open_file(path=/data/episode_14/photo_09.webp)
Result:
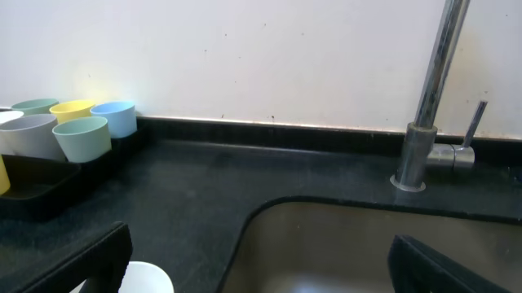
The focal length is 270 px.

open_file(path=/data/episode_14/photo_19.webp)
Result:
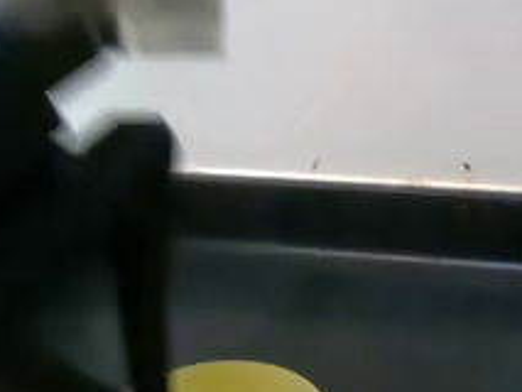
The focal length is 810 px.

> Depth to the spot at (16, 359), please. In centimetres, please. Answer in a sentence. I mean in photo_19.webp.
The spot at (16, 359) sits about 16.4 centimetres away.
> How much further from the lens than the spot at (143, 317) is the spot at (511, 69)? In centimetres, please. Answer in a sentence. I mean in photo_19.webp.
I'd say 27.7 centimetres.
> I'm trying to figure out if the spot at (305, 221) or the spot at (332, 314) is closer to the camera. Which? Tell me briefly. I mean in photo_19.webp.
Should be the spot at (332, 314).
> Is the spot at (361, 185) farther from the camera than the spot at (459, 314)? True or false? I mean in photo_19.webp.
true
